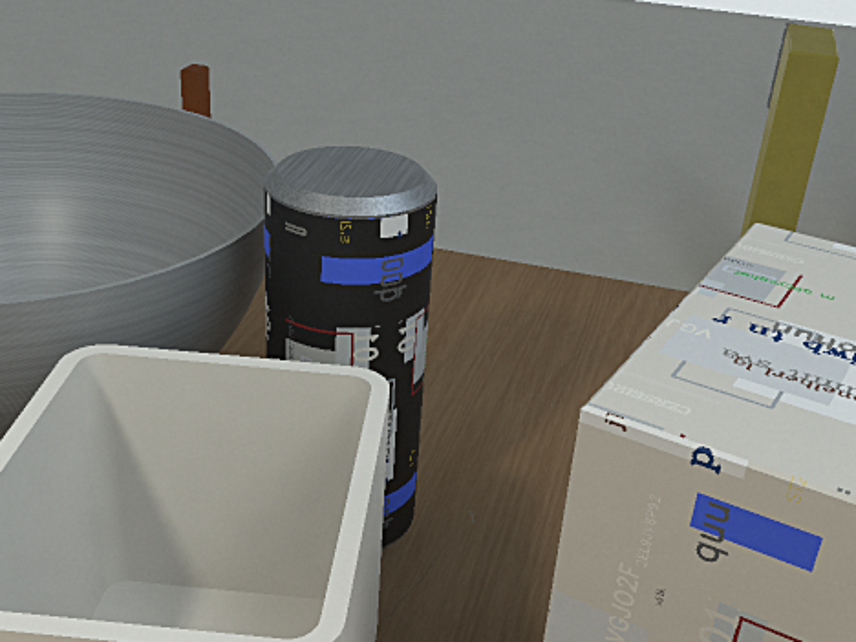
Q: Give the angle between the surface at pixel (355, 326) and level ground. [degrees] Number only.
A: 90
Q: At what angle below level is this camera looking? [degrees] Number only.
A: 27
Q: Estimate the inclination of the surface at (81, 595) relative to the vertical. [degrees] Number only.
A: 0
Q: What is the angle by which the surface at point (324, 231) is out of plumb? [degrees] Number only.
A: 0
